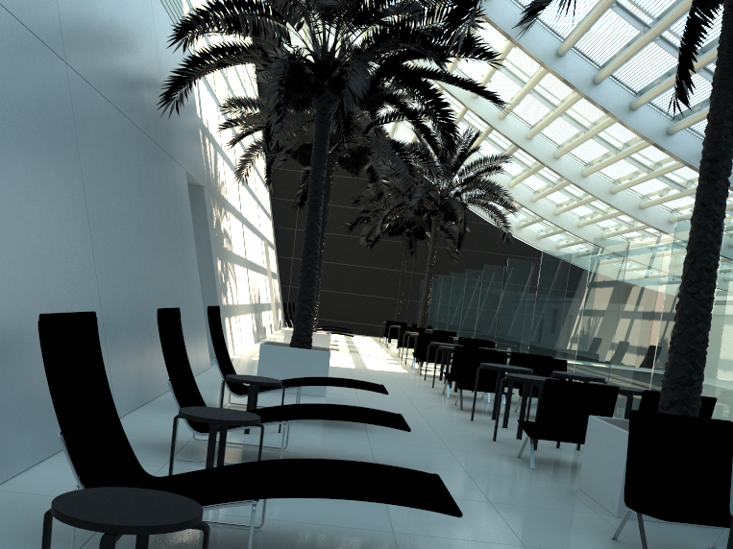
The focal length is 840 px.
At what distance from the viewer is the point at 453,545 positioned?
4.83m

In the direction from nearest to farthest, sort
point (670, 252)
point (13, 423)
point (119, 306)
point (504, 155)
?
point (13, 423), point (119, 306), point (670, 252), point (504, 155)

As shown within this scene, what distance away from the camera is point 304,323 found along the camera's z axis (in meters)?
12.2

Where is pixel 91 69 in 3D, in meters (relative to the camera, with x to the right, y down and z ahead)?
(-2.78, -2.04, 8.84)

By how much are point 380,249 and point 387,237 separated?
0.57m

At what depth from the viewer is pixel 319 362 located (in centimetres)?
1173

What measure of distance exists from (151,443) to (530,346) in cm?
911

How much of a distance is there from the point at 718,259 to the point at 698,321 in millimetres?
502

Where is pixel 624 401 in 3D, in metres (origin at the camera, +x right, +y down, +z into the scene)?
(3.44, 1.69, 11.08)

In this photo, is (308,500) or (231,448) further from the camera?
(231,448)

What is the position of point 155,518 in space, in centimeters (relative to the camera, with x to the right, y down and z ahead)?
(-76, 87, 291)

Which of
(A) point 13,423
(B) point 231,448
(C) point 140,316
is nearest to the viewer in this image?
(A) point 13,423

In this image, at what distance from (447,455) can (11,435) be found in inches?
165

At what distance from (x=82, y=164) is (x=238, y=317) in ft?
37.5

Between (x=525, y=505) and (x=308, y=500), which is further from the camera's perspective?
(x=525, y=505)

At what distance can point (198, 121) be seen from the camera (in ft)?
54.3

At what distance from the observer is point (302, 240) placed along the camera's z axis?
3696 centimetres

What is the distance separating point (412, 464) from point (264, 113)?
11.2 m

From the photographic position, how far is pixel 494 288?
67.0 feet

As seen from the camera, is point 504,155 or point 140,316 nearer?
point 140,316

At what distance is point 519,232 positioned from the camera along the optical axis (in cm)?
3685

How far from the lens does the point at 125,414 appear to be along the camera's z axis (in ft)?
26.8

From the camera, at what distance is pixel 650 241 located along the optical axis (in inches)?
438
